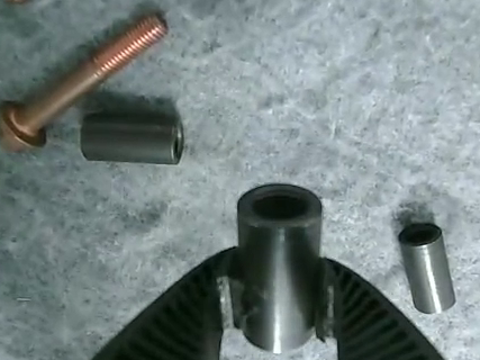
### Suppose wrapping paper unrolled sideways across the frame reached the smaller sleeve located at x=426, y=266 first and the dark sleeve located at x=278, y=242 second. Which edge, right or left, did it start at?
Right.

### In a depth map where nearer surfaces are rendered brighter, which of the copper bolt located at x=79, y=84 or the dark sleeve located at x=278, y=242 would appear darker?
The copper bolt.

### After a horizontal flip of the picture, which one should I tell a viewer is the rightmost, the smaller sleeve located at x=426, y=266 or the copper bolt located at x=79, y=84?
The copper bolt.

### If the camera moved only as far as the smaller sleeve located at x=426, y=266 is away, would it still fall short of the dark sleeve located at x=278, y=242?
No.

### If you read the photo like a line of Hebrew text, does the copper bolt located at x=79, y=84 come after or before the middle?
After.

